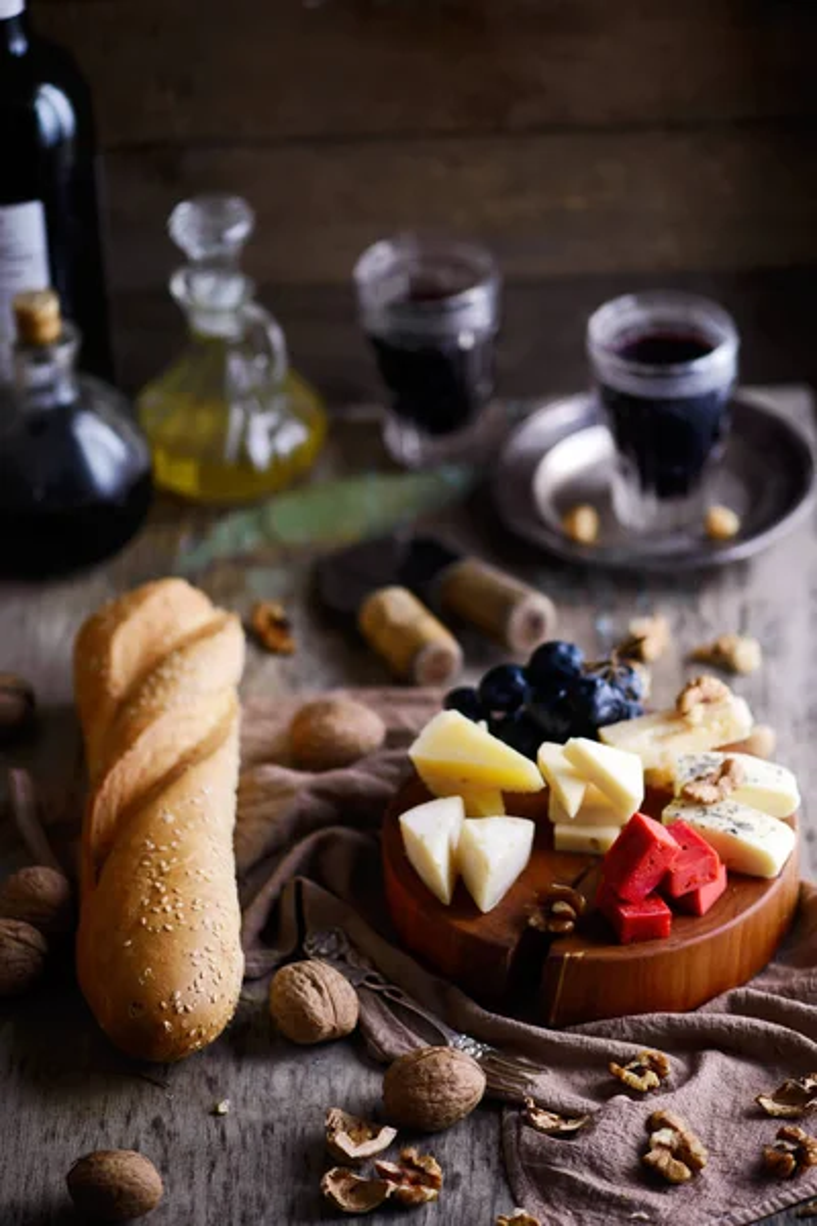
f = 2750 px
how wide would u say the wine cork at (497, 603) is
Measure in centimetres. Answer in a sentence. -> Measured across, the wine cork at (497, 603) comes to 2.7 cm.
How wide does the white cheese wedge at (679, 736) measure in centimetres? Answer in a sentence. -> The breadth of the white cheese wedge at (679, 736) is about 3.0 cm.
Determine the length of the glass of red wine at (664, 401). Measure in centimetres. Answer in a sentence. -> The longest side of the glass of red wine at (664, 401) is approximately 11.1 cm.
